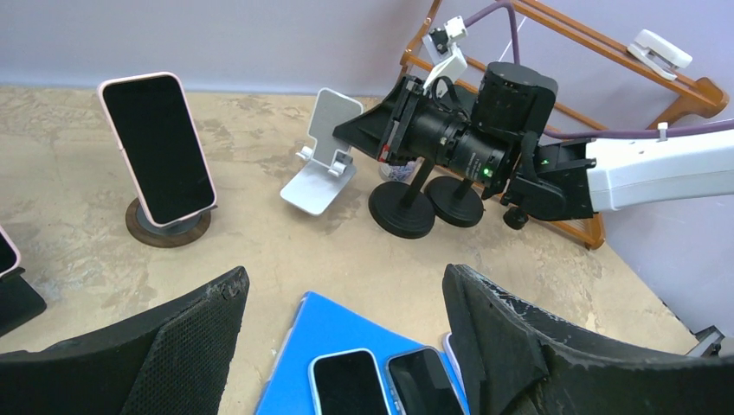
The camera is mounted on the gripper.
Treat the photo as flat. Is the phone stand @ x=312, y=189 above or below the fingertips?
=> above
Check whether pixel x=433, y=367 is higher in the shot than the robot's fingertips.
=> no
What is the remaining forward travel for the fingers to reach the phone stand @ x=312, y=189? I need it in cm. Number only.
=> 28.4
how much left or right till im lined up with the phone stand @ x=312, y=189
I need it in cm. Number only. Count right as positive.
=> -7.5
